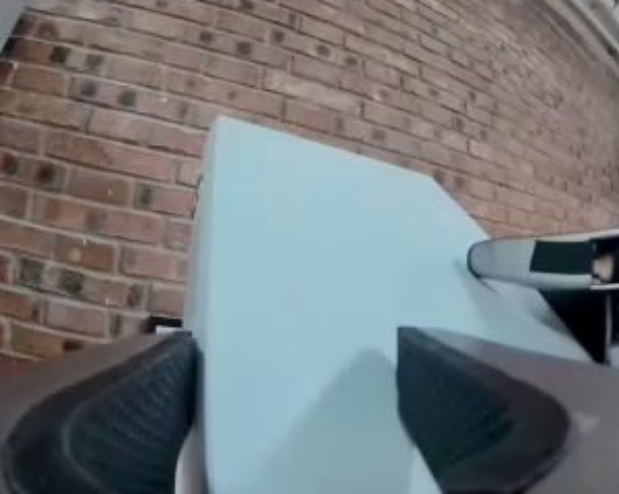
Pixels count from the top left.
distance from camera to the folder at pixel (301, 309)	11.5 centimeters
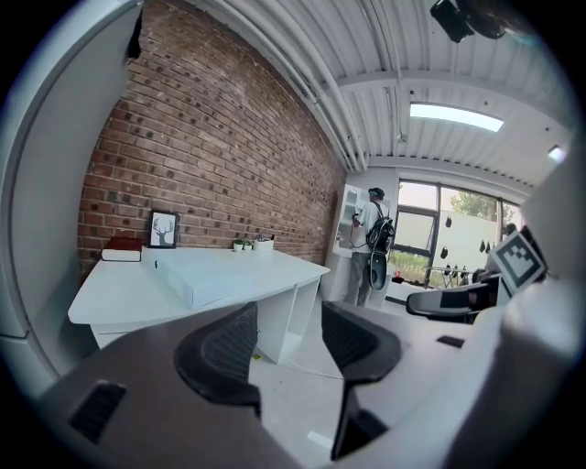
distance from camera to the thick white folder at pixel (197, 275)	33.2 centimeters
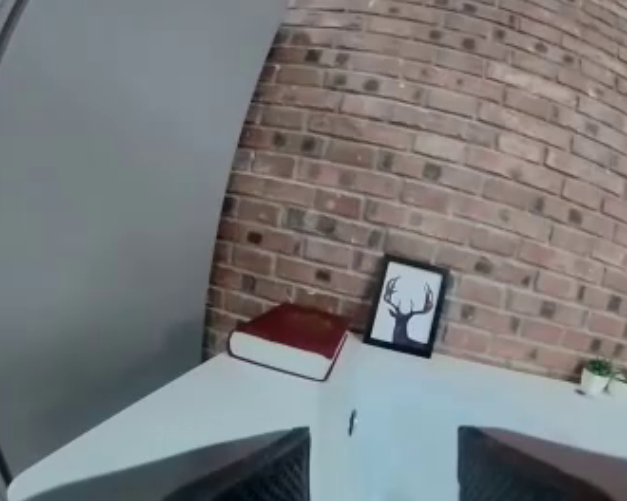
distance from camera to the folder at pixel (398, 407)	35.5 centimeters
